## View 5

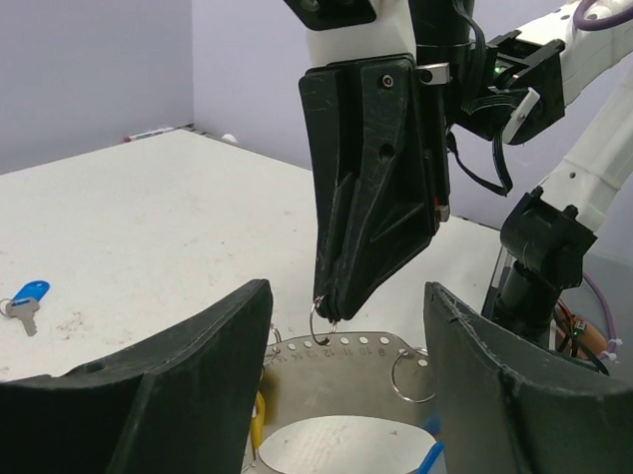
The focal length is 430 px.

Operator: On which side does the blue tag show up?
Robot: left
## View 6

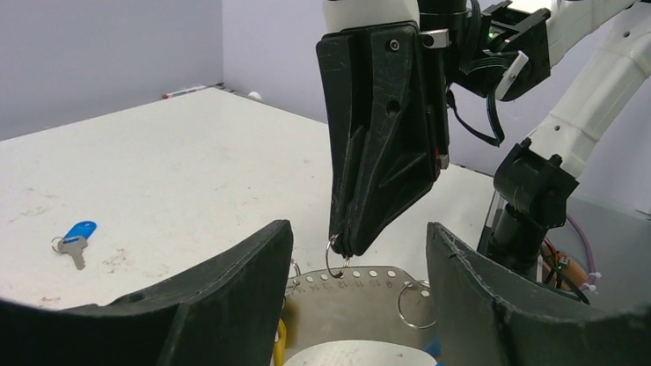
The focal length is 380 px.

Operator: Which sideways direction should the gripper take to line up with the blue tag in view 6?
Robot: left
